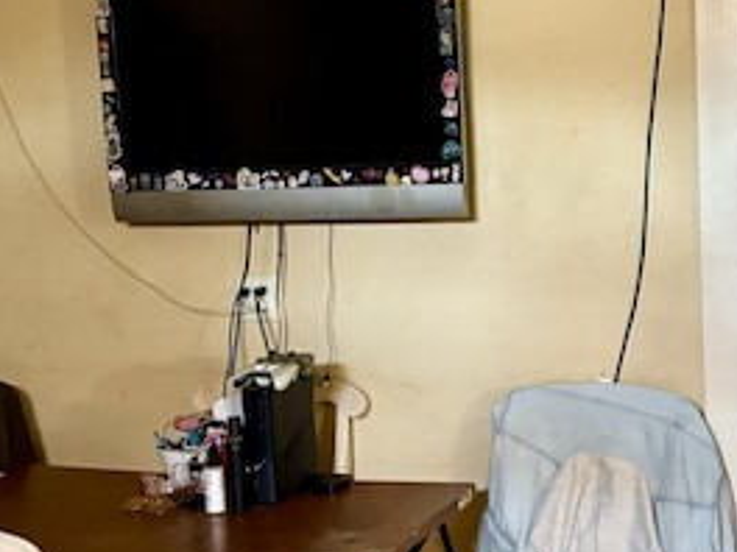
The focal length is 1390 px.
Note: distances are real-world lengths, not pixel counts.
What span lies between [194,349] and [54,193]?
0.54m

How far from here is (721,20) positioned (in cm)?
278

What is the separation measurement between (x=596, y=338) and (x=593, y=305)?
0.07 meters

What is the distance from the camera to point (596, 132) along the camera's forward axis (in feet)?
9.62

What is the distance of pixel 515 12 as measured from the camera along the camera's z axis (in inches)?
117

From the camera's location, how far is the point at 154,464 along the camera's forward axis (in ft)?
11.5

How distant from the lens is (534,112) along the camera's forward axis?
2983 mm

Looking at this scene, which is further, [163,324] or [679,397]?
[163,324]

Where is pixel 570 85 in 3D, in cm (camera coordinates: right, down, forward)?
(43, -40, 294)

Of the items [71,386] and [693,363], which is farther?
[71,386]

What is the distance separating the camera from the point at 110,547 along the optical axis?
8.33ft

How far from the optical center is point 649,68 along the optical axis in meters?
2.88

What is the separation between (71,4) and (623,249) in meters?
1.49

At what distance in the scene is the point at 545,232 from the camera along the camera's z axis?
3.00 metres

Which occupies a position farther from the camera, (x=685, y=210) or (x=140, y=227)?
(x=140, y=227)

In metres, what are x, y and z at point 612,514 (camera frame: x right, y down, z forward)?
(0.51, 0.50, 2.87)

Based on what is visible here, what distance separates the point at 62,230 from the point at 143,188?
1.03ft

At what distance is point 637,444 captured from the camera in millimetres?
2891

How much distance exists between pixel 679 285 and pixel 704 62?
0.46 m

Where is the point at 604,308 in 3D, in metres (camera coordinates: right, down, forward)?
(0.51, 0.07, 2.96)

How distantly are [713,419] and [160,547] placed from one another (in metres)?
1.17
